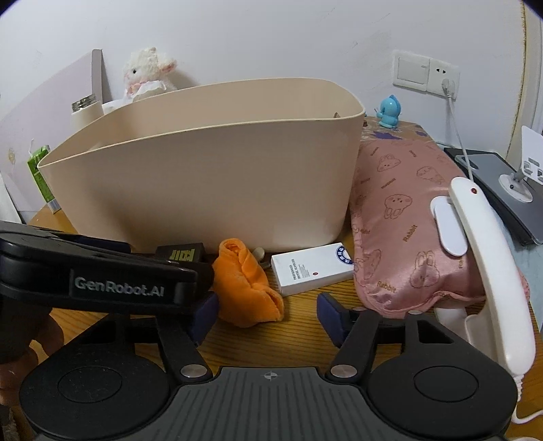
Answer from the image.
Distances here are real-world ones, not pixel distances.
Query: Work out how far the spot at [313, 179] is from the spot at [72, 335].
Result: 9.1 inches
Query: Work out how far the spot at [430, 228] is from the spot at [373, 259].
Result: 1.8 inches
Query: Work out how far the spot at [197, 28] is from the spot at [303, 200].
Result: 22.5 inches
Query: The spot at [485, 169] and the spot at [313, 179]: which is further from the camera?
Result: the spot at [485, 169]
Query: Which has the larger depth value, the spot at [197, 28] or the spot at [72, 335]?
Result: the spot at [197, 28]
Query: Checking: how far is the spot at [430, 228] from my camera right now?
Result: 5.6 inches
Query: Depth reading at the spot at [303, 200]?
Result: 6.5 inches
